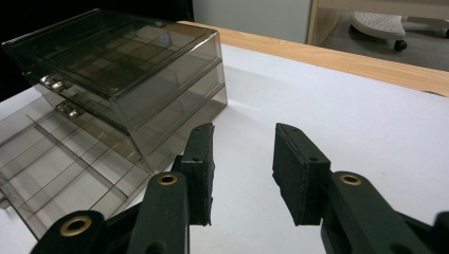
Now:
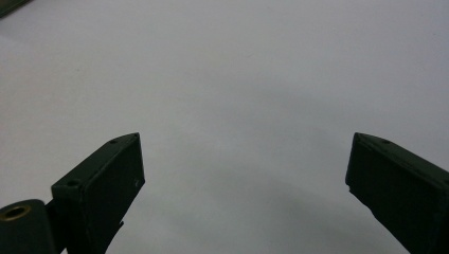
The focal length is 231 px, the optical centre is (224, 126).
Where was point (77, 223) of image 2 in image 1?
on the gripper
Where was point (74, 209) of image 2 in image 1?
on the gripper
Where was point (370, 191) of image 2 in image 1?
on the gripper
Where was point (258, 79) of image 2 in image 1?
out of view
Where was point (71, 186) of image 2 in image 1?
on the gripper
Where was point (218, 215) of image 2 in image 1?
out of view
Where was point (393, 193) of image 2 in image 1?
on the gripper
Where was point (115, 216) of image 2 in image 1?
on the gripper
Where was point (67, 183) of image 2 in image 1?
on the gripper
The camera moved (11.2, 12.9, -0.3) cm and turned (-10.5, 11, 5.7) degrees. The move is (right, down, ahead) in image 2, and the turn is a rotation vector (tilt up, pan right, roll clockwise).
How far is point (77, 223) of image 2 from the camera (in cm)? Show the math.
In image 1: it moves with the camera, so can't triangulate
Depth ≈ 5.9 cm
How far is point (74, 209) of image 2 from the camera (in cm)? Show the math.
In image 1: it moves with the camera, so can't triangulate
Depth ≈ 5.8 cm
